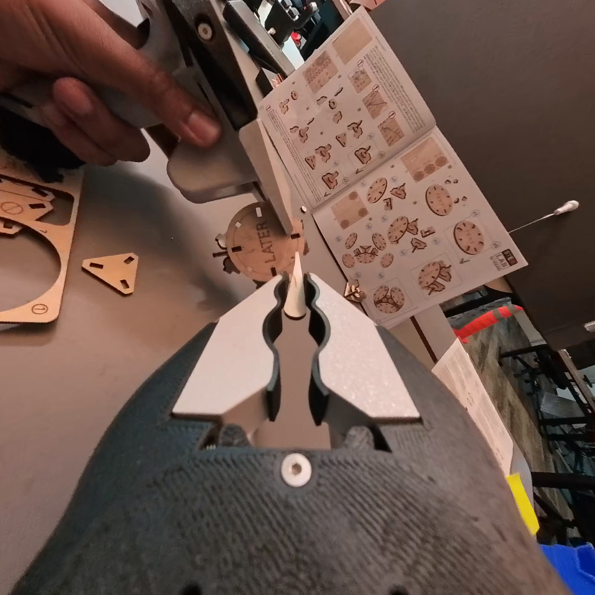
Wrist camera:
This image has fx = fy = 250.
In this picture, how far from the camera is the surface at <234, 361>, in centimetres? 7.9 cm, roughly.
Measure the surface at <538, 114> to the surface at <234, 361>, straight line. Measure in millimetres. That's roughly 398 mm.
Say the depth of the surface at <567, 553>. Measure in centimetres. I'd estimate 21.2 cm.
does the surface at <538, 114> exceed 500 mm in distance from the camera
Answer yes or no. no
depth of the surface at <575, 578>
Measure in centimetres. About 19.4 cm from the camera.
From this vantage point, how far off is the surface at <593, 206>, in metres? Maybe 0.252 m.
